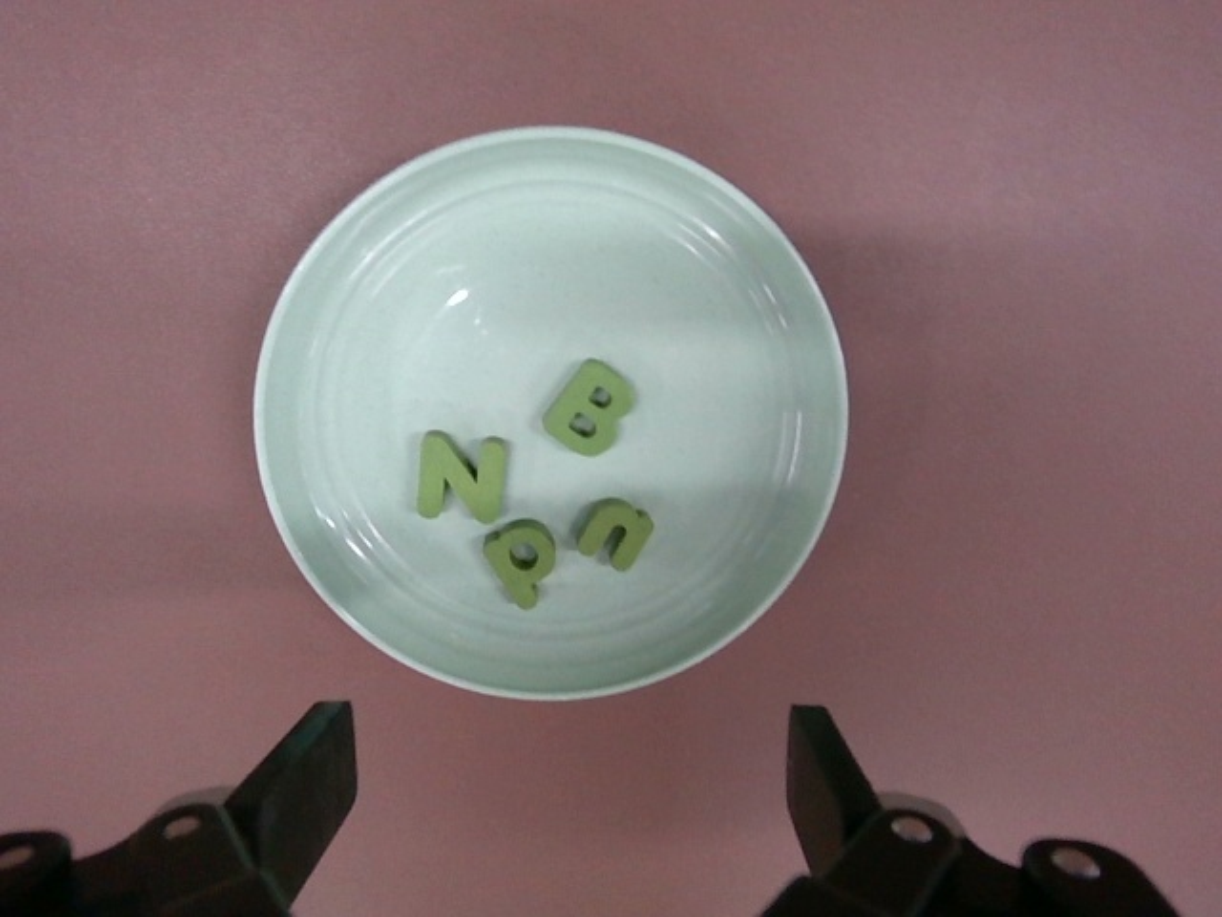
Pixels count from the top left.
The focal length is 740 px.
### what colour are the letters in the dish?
The letters are green.

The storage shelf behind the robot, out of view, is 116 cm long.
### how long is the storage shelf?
116 cm

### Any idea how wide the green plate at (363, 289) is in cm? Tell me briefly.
About 19.7 cm.

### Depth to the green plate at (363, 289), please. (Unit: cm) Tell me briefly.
Around 24.5 cm.

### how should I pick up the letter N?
Come straight down and pinch it gently across its sides, keeping clear of the neighbouring letter P.

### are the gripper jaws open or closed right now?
Open, spread wide apart

